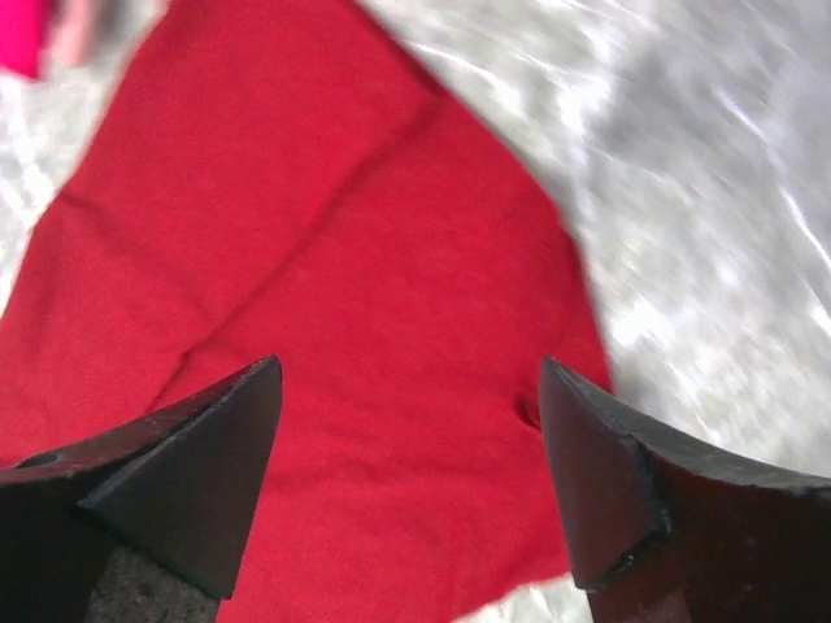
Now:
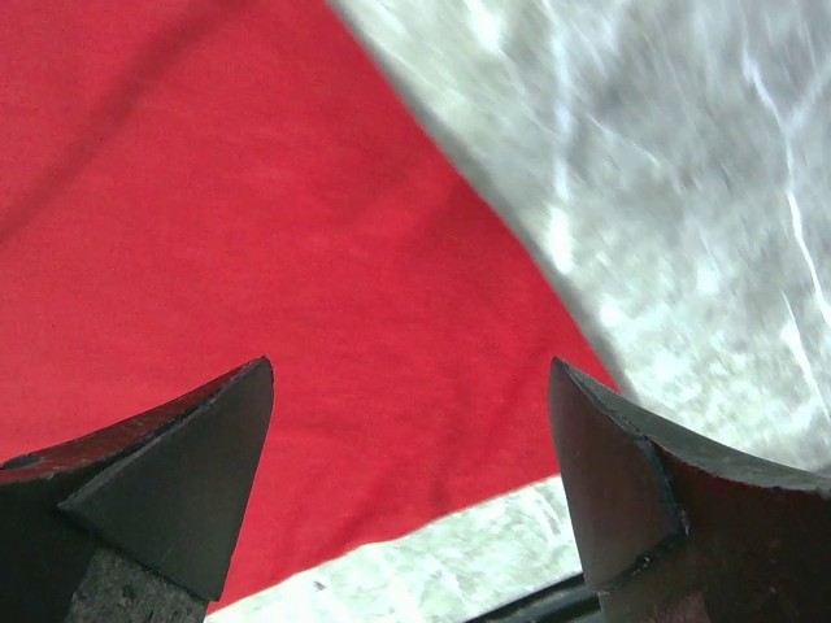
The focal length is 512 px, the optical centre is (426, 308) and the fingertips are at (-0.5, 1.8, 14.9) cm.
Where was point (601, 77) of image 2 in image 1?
[605, 121]
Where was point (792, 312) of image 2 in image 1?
[815, 294]
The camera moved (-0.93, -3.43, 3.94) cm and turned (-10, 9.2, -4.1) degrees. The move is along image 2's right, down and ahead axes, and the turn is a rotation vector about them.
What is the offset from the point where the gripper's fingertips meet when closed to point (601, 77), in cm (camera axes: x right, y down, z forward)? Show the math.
Match in image 1: (605, 121)
Lens distortion: small
Without the rotation = (605, 121) rotated by (10, -9.2, 4.1) degrees = (544, 35)
Shift in x = 544 - 601 = -57 px
Pixels from centre = 544 - 426 = 118 px
Depth = (focal length * move right - pixels from centre * move ahead) / shift = (512 * (-0.93) - 118 * 3.94) / (-57) = (-476.16 - 464.92) / (-57) = -941.08 / (-57) = 16.5 cm
Right of the camera = (x - centre x) * depth / focal length = (601 - 426) * 16.5 / 512 = 5.6 cm
Down from the camera = (y - centre y) * depth / focal length = (77 - 308) * 16.5 / 512 = -7.4 cm
From the fingertips = (right, down, depth) - fingertips = (5.6, -7.4, 16.5) - (-0.5, 1.8, 14.9) = (6.1, -9.2, 1.6) cm
Between the fingers? no
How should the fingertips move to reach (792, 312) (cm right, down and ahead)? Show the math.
Match in image 1: (815, 294)
Lens distortion: small
Without the rotation = (815, 294) rotated by (10, -9.2, 4.1) degrees = (706, 232)
Shift in x = 706 - 792 = -86 px
Pixels from centre = 706 - 426 = 280 px
Depth = (focal length * move right - pixels from centre * move ahead) / shift = (512 * (-0.93) - 280 * 3.94) / (-86) = (-476.16 - 1103.2) / (-86) = -1579.36 / (-86) = 18.4 cm
Right of the camera ~ 13.4 cm
Down from the camera ~ 0.1 cm
From the fingertips = (right, down, depth) - fingertips = (13.4, 0.1, 18.4) - (-0.5, 1.8, 14.9) = (13.9, -1.7, 3.5) cm
Between the fingers? no
